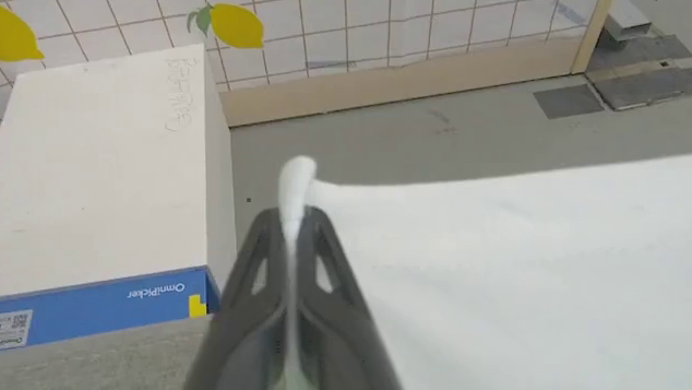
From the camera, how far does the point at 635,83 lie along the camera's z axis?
69.4 centimetres

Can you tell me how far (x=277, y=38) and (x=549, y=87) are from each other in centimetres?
34.4

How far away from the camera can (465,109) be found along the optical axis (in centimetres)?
68.3

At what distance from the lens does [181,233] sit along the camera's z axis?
421 millimetres

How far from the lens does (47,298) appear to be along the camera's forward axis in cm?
39.1

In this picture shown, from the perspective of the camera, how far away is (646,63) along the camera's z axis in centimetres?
71.4

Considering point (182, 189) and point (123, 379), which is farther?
point (182, 189)

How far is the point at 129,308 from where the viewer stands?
38.6cm

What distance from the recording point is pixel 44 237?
420 mm

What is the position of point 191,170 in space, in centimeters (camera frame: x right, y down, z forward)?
(-13.5, -2.2, 46.0)

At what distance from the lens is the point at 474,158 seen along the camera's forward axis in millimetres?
639

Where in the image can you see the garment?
[665,338]

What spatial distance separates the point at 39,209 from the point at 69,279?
8.4 centimetres

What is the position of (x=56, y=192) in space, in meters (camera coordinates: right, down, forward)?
(-0.256, -0.002, 0.448)

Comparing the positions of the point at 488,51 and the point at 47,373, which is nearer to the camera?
the point at 47,373

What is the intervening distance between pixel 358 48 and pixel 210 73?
0.552ft

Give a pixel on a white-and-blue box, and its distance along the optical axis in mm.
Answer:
[108, 174], 459 mm

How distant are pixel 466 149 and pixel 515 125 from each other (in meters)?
0.070

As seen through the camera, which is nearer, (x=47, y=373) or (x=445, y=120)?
(x=47, y=373)
